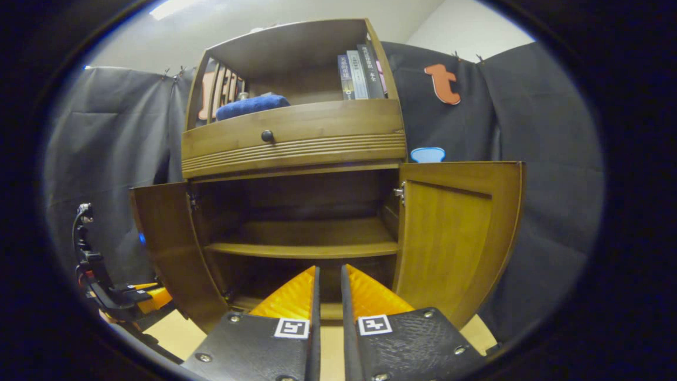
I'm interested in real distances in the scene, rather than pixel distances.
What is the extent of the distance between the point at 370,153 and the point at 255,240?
441 mm

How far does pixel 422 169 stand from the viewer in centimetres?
26.2

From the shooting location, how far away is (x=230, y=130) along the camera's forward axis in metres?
0.361

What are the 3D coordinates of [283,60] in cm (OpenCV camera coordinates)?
(-22.7, -64.7, 61.8)

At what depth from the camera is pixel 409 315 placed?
0.065m

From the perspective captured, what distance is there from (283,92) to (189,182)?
64.8 cm

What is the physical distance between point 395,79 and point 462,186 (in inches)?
33.92

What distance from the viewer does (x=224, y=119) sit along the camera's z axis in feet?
1.174

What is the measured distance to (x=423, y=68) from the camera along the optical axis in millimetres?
745

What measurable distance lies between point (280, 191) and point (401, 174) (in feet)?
1.875

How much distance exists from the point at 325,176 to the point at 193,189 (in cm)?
50.8

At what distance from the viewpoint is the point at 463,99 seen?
71.8cm

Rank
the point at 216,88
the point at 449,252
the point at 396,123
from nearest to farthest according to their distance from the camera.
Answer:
1. the point at 449,252
2. the point at 396,123
3. the point at 216,88

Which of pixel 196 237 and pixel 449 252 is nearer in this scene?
pixel 449 252

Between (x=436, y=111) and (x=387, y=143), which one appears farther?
(x=436, y=111)

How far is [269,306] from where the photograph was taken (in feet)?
0.265

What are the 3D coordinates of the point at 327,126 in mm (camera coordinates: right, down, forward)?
(-20, -142, 349)

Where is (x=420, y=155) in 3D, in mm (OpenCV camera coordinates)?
(352, -170, 743)

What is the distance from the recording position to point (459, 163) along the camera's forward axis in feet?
0.542

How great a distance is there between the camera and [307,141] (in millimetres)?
355

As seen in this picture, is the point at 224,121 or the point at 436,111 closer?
the point at 224,121

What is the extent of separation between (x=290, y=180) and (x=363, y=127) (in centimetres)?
51.0

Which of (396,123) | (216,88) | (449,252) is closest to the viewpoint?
(449,252)
